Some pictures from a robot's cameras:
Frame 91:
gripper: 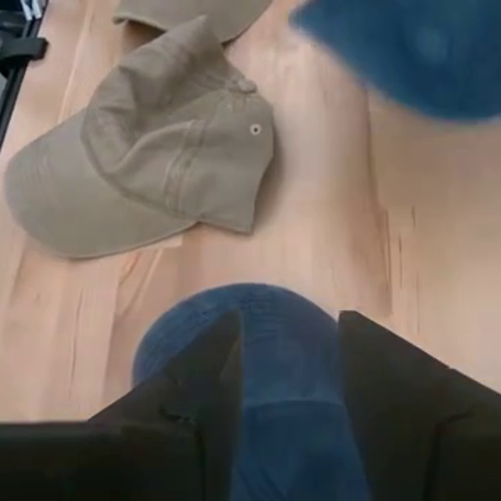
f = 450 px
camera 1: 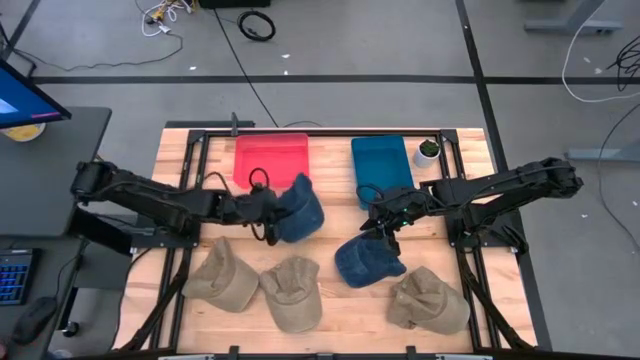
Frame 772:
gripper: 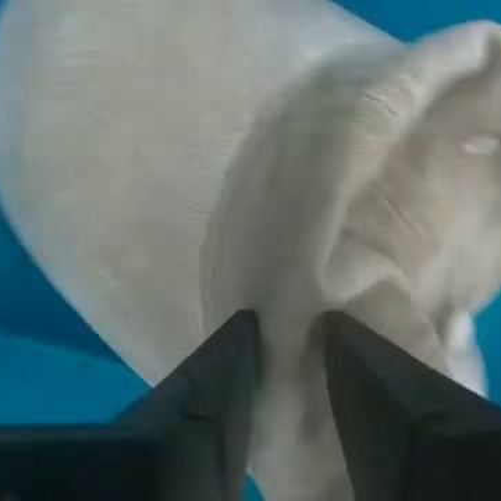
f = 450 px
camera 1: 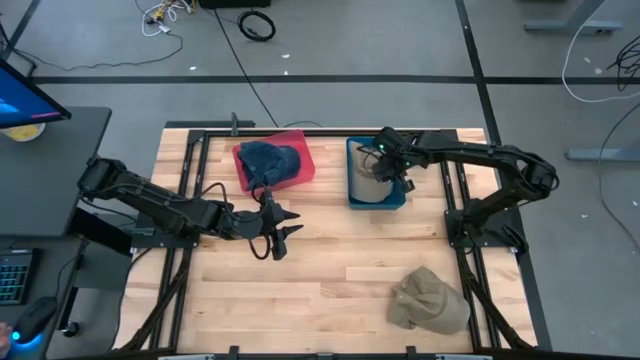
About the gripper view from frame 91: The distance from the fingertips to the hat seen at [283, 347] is 6 inches.
